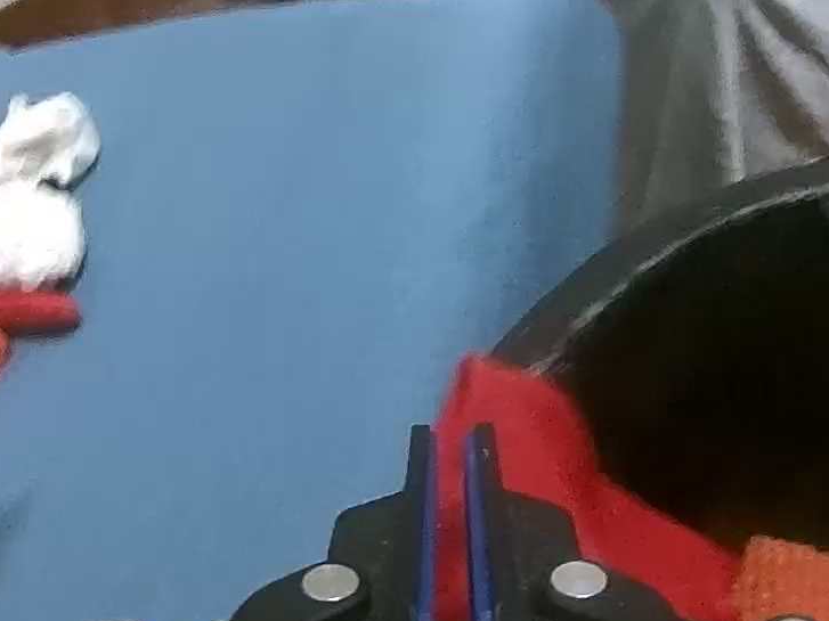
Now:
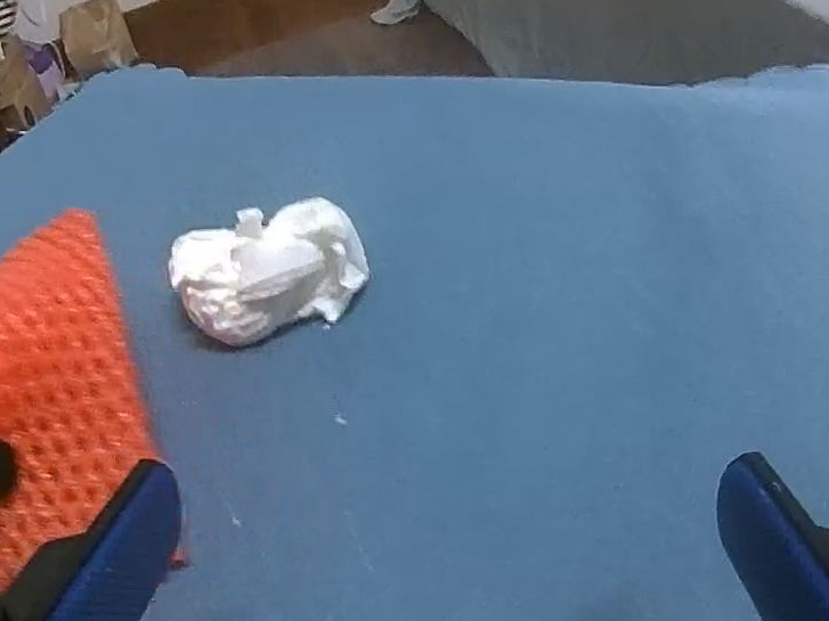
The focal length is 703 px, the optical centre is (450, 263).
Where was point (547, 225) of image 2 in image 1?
[234, 103]
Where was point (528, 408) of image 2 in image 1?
[185, 218]
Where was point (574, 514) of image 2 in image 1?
[199, 277]
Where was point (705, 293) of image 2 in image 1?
[334, 128]
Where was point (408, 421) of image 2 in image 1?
[108, 240]
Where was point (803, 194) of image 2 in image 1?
[445, 52]
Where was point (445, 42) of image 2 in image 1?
hidden
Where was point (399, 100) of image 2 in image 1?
[155, 38]
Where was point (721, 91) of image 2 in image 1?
out of view
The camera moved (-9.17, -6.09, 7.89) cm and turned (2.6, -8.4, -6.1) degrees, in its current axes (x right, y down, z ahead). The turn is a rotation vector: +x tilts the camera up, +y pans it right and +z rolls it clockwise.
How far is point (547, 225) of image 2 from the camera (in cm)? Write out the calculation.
Match in image 1: (234, 103)
Lens distortion: too large to triangulate
Estimated depth ≈ 28.4 cm
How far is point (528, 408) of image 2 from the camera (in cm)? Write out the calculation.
Match in image 1: (185, 218)
Lens distortion: too large to triangulate
Estimated depth ≈ 21.5 cm
